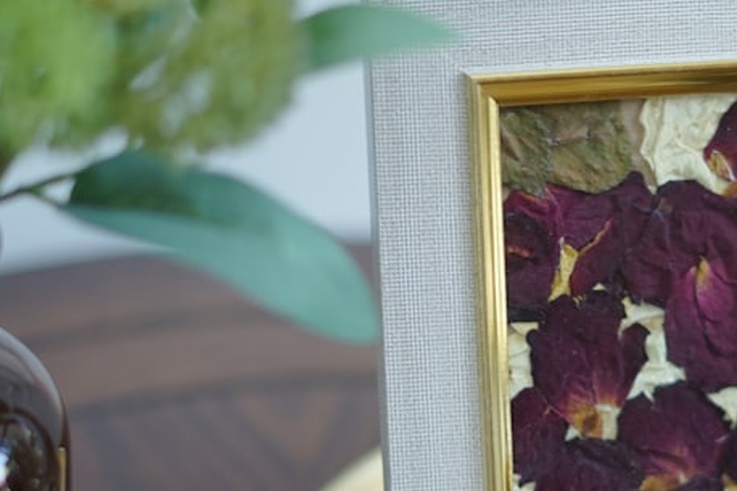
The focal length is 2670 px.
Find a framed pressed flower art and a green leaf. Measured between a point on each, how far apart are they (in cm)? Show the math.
Framed pressed flower art: pixel (689, 388), depth ~ 62.9 cm
Green leaf: pixel (232, 239), depth ~ 51.6 cm
Gap in the image plane ~ 9.4 cm
Depth gap = 62.9 - 51.6 = 11.3 cm
Total distance = sqrt(gap in the image plane**2 + depth gap**2) = sqrt(9.4**2 + 11.3**2) = 14.7 cm
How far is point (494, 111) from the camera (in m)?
0.601
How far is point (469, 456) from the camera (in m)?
0.616
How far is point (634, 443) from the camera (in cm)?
63.0
